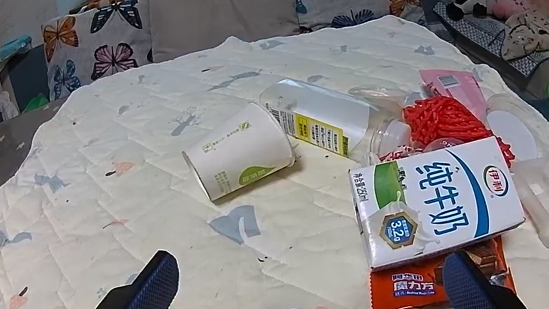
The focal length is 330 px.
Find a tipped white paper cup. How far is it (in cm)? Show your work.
Position in the image: (242, 159)
Edges: (196, 178), (281, 128)
Apparent size = sqrt((281 - 196)^2 + (178 - 128)^2) = 99 px
Physical size ≈ 8.5 cm
Depth = focal length * physical size / apparent size = 330 * 8.5 / 99 = 28.3 cm
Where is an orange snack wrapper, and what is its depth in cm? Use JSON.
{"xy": [407, 292], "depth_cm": 19.7}
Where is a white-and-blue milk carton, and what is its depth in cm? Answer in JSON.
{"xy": [437, 204], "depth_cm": 18.9}
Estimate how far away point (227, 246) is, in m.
0.254
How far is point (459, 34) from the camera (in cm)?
127.1
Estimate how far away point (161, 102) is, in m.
0.466
